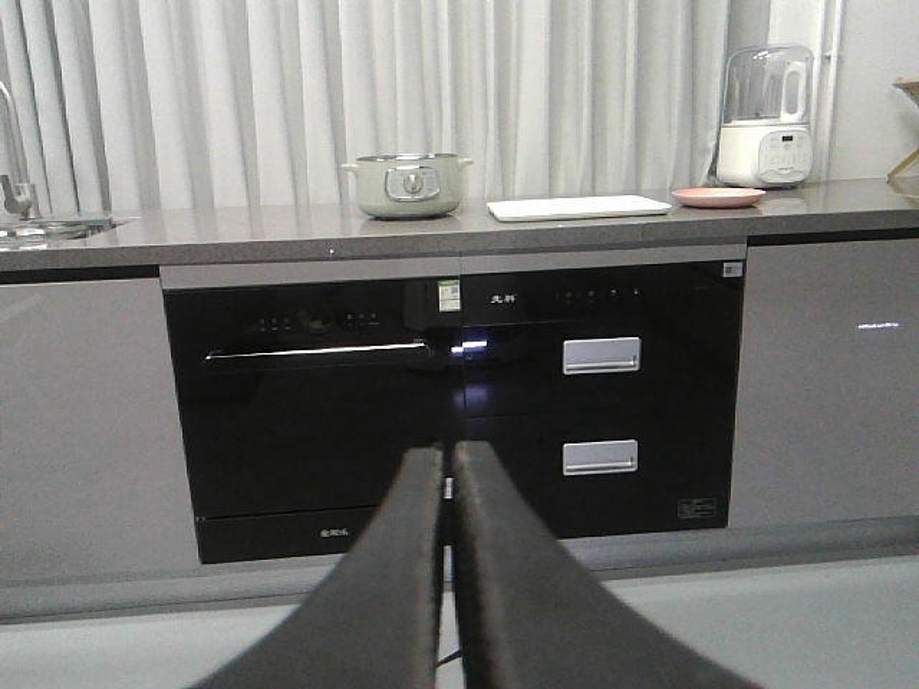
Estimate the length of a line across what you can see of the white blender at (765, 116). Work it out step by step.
True size ≈ 22.5 cm
Opposite edges: (722, 116), (811, 117)
Apparent size = √((811 - 722)² + (117 - 116)²) = 89 px
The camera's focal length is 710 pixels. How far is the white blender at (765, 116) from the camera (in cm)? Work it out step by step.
Depth = focal length × true size / apparent size = 710 × 22.5 / 89 = 179.5 cm
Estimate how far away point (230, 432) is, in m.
1.47
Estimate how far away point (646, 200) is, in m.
1.66
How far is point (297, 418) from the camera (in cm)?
147.2
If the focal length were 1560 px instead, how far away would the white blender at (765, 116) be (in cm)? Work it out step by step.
Depth = focal length × true size / apparent size = 1560 × 22.5 / 89 = 394.4 cm
